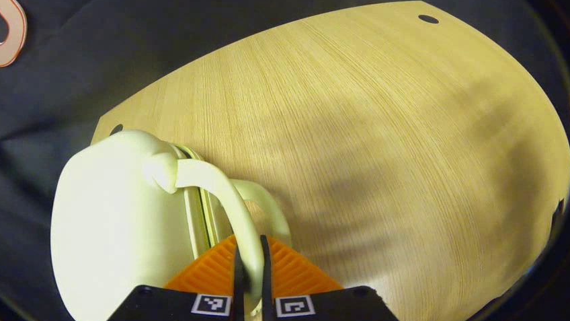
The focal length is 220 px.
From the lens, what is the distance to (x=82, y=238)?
12.2cm

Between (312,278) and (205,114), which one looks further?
(205,114)

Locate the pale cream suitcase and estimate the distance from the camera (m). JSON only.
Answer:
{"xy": [113, 223], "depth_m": 0.126}

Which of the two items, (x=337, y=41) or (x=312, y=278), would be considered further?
(x=337, y=41)

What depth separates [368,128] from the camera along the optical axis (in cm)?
26.4

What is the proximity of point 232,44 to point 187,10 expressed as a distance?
0.168 meters

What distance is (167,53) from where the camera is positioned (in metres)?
0.378

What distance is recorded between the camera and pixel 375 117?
0.267 m

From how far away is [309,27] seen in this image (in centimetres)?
40.3

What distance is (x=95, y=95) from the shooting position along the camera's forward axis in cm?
38.0

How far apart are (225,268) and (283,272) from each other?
0.104 ft

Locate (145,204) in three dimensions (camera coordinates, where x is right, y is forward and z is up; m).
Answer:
(-0.105, 0.137, -0.041)

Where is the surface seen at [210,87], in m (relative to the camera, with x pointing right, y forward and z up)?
(-0.150, 0.396, 0.168)

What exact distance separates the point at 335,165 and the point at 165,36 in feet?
1.437

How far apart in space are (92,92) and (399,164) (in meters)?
0.679

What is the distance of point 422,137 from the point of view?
0.236 m

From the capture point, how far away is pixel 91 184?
0.140 metres

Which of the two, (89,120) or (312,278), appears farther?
(89,120)
